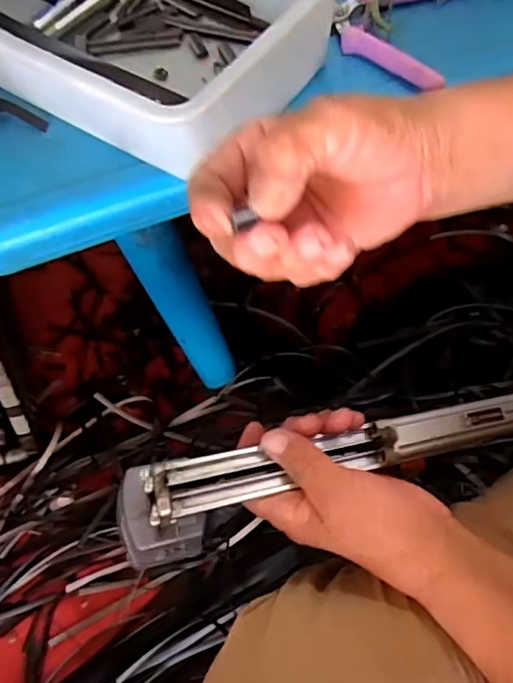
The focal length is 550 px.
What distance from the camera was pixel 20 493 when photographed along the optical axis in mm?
831

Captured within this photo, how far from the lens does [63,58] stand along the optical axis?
366mm

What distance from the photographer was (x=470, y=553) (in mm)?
280

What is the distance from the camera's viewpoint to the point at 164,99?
0.381 meters

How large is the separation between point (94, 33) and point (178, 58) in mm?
76

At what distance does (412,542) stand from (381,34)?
390mm

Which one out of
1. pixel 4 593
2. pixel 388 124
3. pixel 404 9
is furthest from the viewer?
pixel 4 593

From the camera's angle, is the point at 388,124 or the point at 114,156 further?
the point at 114,156

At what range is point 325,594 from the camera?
32.1 centimetres

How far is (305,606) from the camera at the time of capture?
313 mm

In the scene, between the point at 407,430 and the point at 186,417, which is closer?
the point at 407,430

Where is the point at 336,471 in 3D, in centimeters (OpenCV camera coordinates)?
(4.6, 7.5, 30.4)

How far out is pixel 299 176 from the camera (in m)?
0.232

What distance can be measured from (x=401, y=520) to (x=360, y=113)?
0.685 ft

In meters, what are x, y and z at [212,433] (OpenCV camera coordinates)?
(-0.059, 0.140, 0.824)

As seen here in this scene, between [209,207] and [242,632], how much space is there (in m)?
0.243

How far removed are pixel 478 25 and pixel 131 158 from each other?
0.310 meters

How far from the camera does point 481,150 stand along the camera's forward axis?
0.285m

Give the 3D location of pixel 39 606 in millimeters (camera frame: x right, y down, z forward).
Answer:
(-284, 358, 763)

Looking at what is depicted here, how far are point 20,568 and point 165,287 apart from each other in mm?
470

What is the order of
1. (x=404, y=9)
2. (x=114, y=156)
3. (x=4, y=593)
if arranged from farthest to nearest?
1. (x=4, y=593)
2. (x=404, y=9)
3. (x=114, y=156)

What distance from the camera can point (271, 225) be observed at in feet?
0.771

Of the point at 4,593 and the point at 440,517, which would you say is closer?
the point at 440,517
